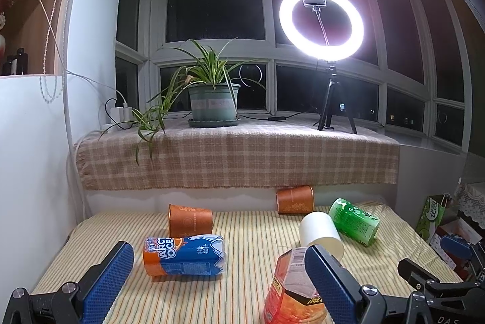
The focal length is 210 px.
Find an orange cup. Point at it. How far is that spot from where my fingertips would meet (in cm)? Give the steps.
Where the fingertips would meet: pixel (216, 240), depth ≈ 13.1 cm
Orange cup: pixel (185, 221), depth ≈ 37.2 cm
Ahead = object depth - fingertip depth = 37.2 - 13.1 = 24.1 cm
Right of the fingertips ≈ -5.7 cm
Down from the fingertips ≈ 3.0 cm
Distance = √(ahead² + right² + down²) = √(24.1² + (-5.7)² + 3.0²) = 24.9 cm
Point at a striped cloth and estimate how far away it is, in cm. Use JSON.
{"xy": [158, 318], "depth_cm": 22.9}
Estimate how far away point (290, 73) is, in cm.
102.4
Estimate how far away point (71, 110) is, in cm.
42.5
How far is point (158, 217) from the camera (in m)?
0.47
